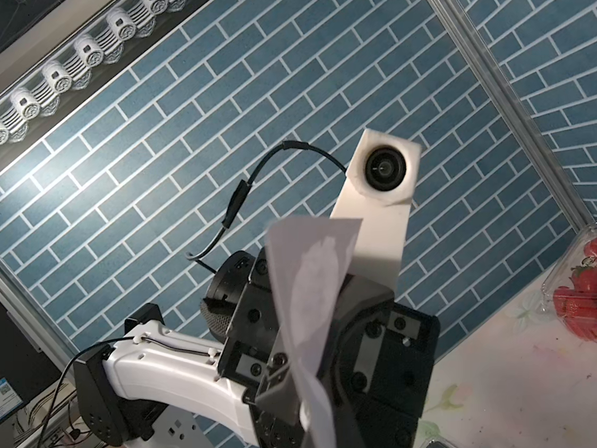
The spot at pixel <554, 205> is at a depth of 74.0 centimetres.
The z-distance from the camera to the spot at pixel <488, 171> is 74.0 centimetres.
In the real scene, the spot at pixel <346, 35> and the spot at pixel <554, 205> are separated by 56.1 centimetres, point to point.
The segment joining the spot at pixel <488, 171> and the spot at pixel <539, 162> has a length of 10.5 centimetres.
